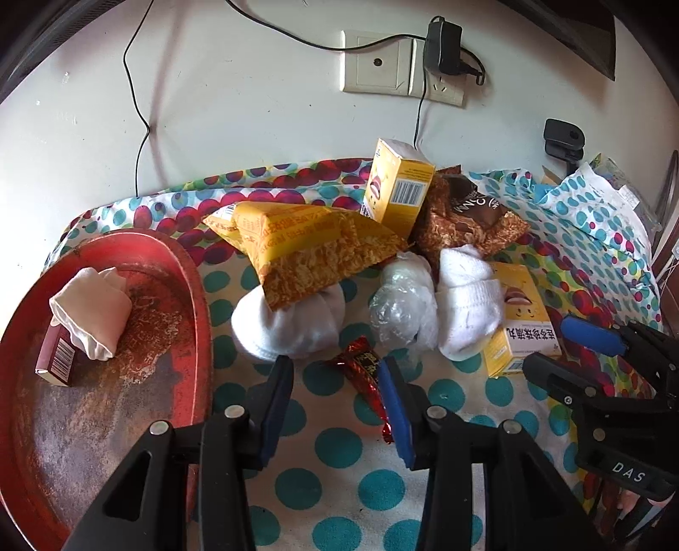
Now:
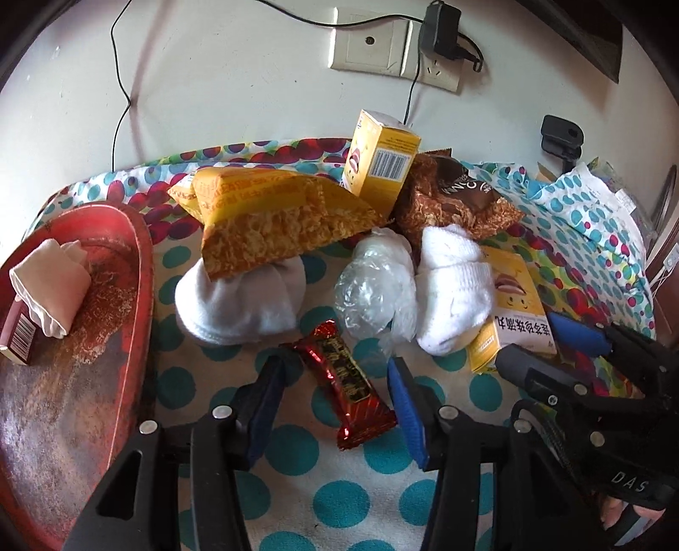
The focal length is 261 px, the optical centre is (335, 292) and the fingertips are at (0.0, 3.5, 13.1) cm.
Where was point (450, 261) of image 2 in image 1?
[465, 280]
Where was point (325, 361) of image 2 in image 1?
[365, 372]
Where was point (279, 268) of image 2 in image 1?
[323, 294]
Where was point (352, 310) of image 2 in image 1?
[385, 327]
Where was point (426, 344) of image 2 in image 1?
[447, 351]
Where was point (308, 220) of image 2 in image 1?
[344, 251]
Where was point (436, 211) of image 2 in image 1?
[450, 231]
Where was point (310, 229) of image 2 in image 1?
[345, 259]
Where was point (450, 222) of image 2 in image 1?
[463, 240]
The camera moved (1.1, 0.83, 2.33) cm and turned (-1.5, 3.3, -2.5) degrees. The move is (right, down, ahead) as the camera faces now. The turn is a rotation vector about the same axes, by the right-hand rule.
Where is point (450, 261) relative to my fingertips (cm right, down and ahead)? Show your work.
Match in image 1: (465, 280)
Lens distortion: too large to triangulate
Depth ≈ 12.4 cm
Right of the camera ≈ 5.9 cm
Down from the camera ≈ -1.6 cm
Offset = (right, down, depth) − fingertips = (5.9, -1.6, 12.4) − (0.0, 3.5, 13.1) = (5.9, -5.1, -0.7) cm
Would the fingertips close on that exact spot? no
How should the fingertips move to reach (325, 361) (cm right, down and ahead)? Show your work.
Match in image 1: (365, 372)
Lens distortion: small
Corrected for the turn = (365, 372) rotated by (1.5, -3.3, 2.5) degrees = (346, 365)
Shift in x = 346 − 325 = 21 px
Pixels from centre = 346 − 335 = 11 px
Depth = (focal length × move right − pixels from centre × move ahead) ÷ shift = (261 × 1.1 − 11 × 2.33) ÷ 21 = (287.1 − 25.63) ÷ 21 = 261.47 ÷ 21 = 12.5 cm
Right of the camera = (x − centre x) × depth ÷ focal length = (325 − 335) × 12.5 ÷ 261 = -0.5 cm
Down from the camera = (y − centre y) × depth ÷ focal length = (361 − 292) × 12.5 ÷ 261 = 3.3 cm
Offset = (right, down, depth) − fingertips = (-0.5, 3.3, 12.5) − (0.0, 3.5, 13.1) = (-0.5, -0.2, -0.6) cm
Would the fingertips close on that exact spot? yes
